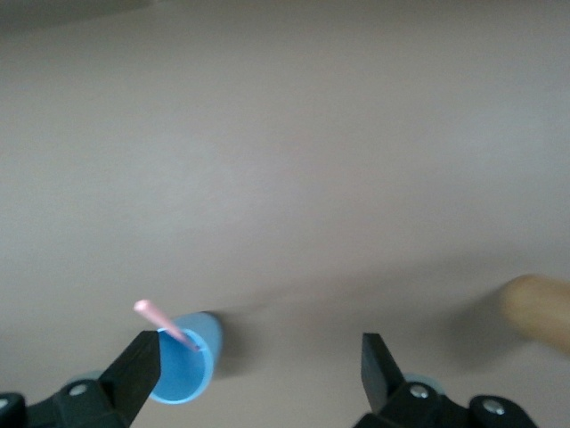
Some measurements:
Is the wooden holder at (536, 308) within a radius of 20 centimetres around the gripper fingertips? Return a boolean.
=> False
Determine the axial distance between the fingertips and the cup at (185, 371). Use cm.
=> 21.6 centimetres in the pointing direction.
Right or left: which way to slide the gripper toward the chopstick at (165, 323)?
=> Should be left.
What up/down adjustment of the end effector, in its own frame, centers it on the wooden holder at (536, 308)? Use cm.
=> Move 6.9 centimetres down.
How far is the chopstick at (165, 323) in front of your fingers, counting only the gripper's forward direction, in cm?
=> 15.2 centimetres ahead.
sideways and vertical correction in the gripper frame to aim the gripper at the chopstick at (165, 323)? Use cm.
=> It's 10.2 centimetres to the left and 5.9 centimetres down.
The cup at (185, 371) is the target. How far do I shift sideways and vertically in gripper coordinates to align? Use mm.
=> The alignment correction needed for the cup at (185, 371) in the gripper's frame is 104 millimetres to the left and 146 millimetres down.
